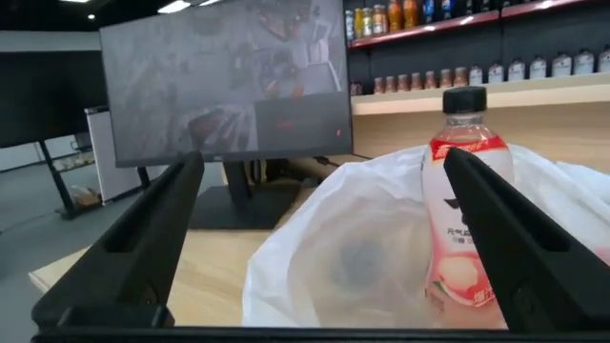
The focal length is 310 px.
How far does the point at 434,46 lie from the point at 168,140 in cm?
173.8

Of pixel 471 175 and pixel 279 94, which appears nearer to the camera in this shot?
pixel 471 175

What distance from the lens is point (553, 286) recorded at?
6.8 cm

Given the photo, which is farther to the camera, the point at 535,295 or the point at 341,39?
the point at 341,39

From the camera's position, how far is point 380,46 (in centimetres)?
197.1

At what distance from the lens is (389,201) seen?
1.010 ft

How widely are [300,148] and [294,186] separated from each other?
148mm

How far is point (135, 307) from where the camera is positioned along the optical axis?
62 millimetres

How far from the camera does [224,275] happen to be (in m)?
0.43

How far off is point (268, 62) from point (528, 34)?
1.71m

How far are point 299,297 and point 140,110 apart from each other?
513 millimetres

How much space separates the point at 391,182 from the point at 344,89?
0.26m

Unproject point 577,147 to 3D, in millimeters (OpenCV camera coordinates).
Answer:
(395, -34, 452)

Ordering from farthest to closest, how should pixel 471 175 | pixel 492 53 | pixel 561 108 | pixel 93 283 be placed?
1. pixel 492 53
2. pixel 561 108
3. pixel 471 175
4. pixel 93 283

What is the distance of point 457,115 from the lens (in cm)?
23.8

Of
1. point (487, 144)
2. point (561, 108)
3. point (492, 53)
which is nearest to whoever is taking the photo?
point (487, 144)

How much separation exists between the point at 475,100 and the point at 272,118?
36.2 centimetres

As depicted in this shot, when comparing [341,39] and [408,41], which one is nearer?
[341,39]

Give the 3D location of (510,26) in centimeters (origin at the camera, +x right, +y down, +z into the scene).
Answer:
(108.2, -75.7, 163.7)

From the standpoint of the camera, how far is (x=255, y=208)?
59.9 centimetres

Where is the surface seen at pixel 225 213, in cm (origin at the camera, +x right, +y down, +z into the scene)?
(-15.0, 8.3, 60.0)

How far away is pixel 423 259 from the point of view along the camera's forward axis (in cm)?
35.8

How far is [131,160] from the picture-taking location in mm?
616
